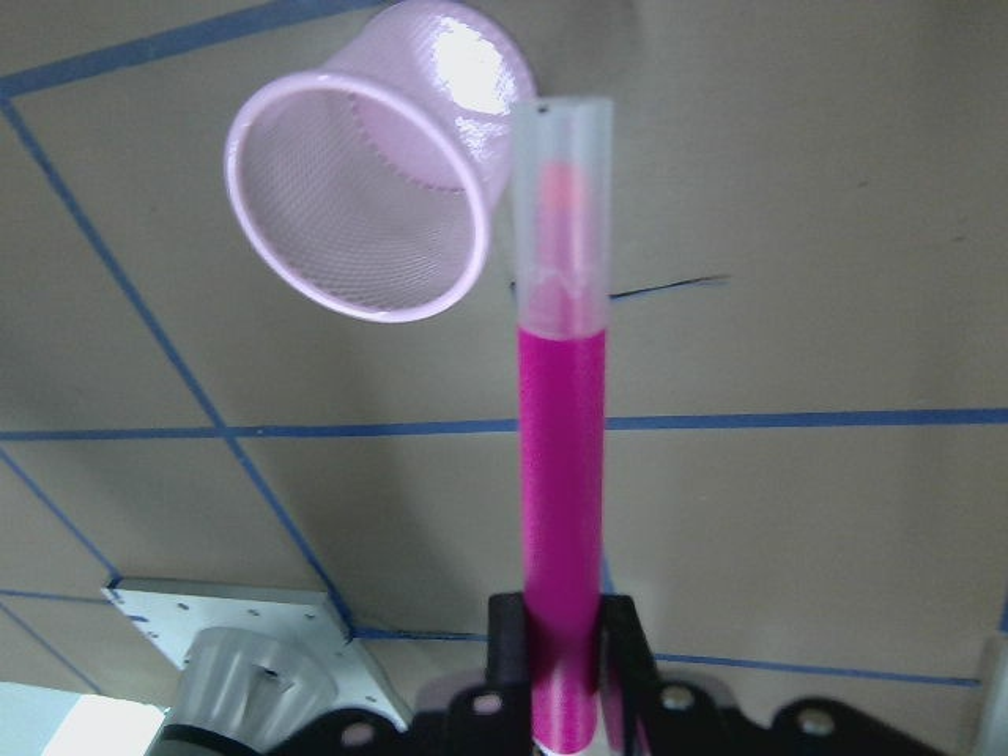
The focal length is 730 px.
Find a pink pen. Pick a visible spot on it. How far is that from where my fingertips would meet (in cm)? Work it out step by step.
Where the fingertips would meet: pixel (561, 641), depth ≈ 16.0 cm
Pink pen: pixel (561, 133), depth ≈ 10.6 cm
Ahead = object depth - fingertip depth = 10.6 - 16.0 = -5.4 cm
Right of the fingertips ≈ -0.4 cm
Down from the fingertips ≈ -9.3 cm
Distance = sqrt(ahead^2 + right^2 + down^2) = sqrt((-5.4)^2 + (-0.4)^2 + (-9.3)^2) = 10.8 cm
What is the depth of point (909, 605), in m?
0.457
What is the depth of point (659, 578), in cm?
50.0
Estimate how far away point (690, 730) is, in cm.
10.6
